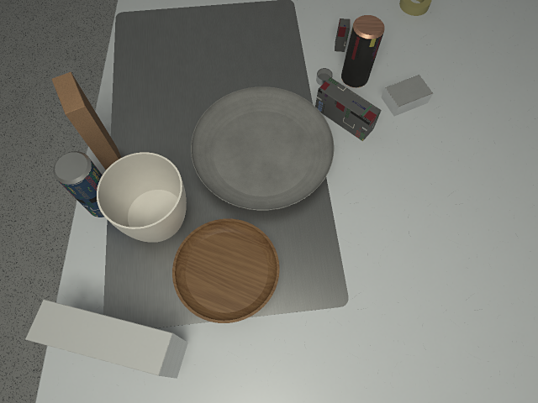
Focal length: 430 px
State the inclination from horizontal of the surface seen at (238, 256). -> about 0 deg
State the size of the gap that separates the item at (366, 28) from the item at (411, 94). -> about 3.9 centimeters
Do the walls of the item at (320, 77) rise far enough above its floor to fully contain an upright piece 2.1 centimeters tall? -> no
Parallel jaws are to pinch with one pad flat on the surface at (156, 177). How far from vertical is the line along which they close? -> about 79 deg
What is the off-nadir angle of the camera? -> about 24 deg
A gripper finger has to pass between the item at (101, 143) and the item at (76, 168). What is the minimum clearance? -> about 1.6 centimeters
